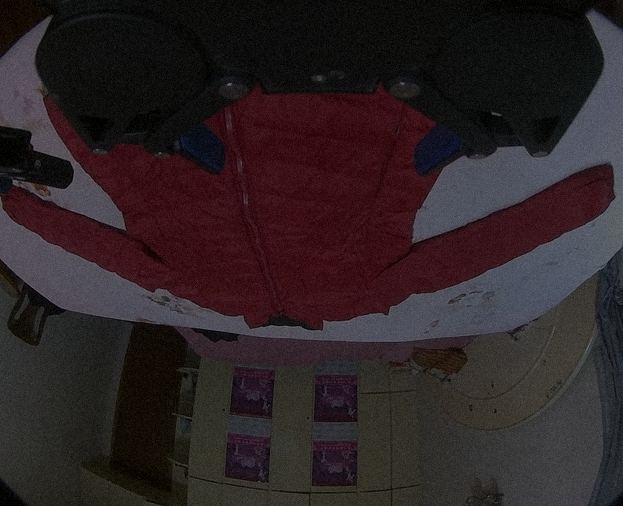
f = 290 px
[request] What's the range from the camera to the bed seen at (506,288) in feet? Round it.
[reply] approx. 2 feet
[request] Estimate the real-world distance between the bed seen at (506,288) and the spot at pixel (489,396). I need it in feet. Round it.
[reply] approx. 4 feet
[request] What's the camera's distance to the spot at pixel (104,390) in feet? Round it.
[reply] approx. 8 feet
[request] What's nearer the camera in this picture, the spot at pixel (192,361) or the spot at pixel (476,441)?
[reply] the spot at pixel (476,441)
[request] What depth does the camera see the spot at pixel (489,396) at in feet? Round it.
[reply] approx. 4 feet
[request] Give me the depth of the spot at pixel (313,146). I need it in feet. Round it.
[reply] approx. 1 foot
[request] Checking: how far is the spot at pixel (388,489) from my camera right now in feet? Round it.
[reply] approx. 6 feet
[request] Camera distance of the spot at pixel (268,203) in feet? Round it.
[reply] approx. 1 foot
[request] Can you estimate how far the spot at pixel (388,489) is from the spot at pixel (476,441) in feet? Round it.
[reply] approx. 3 feet
